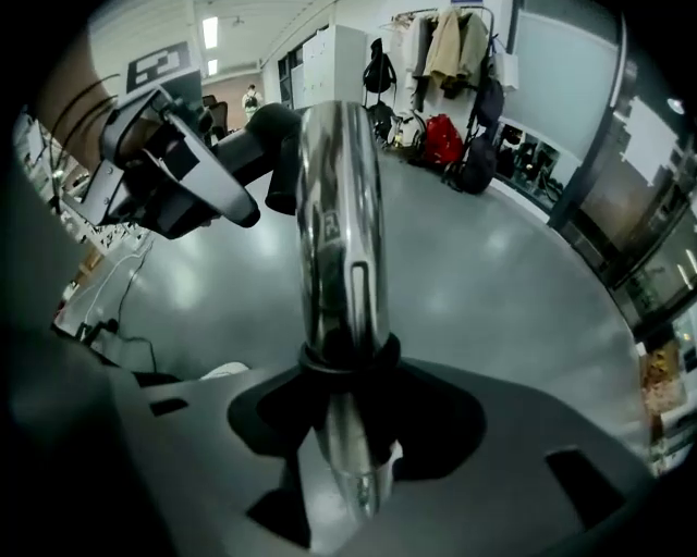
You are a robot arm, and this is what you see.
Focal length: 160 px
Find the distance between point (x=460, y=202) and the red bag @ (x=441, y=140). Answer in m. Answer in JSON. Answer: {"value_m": 0.521}
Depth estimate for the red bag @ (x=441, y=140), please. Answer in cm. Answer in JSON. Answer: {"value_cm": 90.5}
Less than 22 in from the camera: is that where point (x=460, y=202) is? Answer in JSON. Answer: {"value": false}
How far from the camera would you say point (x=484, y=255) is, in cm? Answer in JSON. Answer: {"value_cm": 60.8}
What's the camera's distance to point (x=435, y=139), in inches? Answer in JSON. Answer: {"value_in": 36.3}
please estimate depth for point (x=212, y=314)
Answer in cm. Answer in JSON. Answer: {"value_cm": 42.1}
